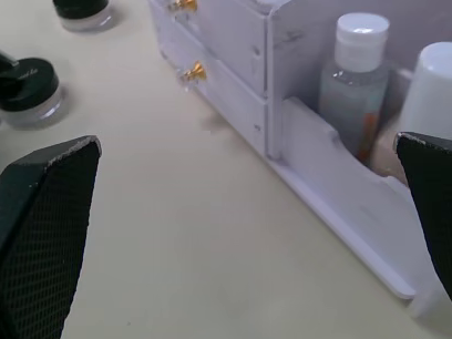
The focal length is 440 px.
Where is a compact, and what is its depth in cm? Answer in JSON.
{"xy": [27, 93], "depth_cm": 31.8}
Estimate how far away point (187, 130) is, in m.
0.308
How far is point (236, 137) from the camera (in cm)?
30.0
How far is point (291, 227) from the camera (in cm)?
25.0
